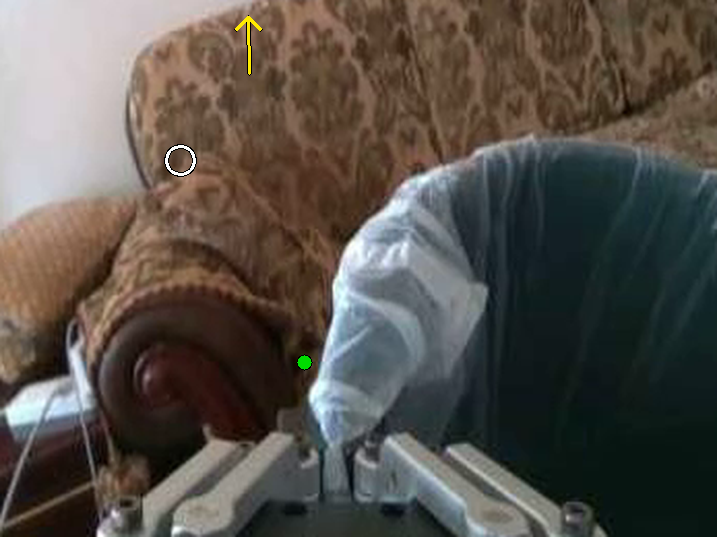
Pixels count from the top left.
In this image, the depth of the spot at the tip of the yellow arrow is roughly 1.68 m.
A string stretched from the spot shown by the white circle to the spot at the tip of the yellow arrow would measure 0.33 m.
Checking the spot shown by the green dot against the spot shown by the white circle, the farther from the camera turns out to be the spot shown by the white circle.
